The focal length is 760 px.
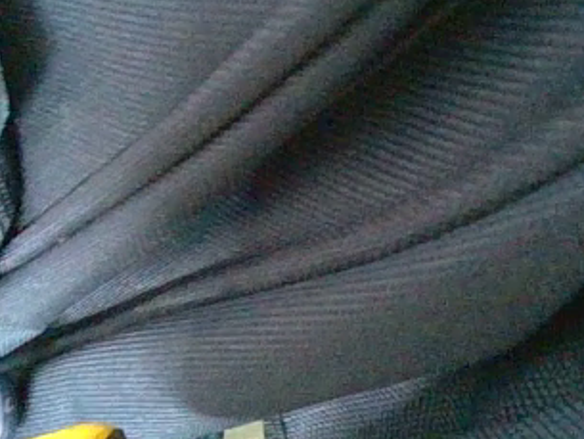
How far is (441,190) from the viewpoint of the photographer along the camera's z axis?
78 millimetres

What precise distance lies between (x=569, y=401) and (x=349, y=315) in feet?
0.090

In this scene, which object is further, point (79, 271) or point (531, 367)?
point (79, 271)

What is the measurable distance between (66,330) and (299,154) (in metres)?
0.058

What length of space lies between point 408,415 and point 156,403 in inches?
1.52

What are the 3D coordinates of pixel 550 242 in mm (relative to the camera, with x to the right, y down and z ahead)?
(25, 2, 72)

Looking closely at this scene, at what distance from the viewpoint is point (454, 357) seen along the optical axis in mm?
84

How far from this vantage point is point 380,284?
85 millimetres

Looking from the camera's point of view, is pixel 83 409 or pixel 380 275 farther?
pixel 83 409

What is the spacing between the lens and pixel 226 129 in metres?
0.091

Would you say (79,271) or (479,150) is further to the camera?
(79,271)

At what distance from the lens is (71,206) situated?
11.0 cm

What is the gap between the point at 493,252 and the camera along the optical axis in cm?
7.5

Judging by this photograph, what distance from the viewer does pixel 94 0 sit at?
0.094 metres

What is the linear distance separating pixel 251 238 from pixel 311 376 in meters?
0.019

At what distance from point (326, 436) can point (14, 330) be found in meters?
0.058

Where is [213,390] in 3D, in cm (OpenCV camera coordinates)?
(-1.1, 2.3, 10.4)

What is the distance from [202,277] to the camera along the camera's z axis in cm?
10.2

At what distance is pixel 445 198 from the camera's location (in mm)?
77

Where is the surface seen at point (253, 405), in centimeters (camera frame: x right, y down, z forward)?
(-0.5, 2.5, 10.4)
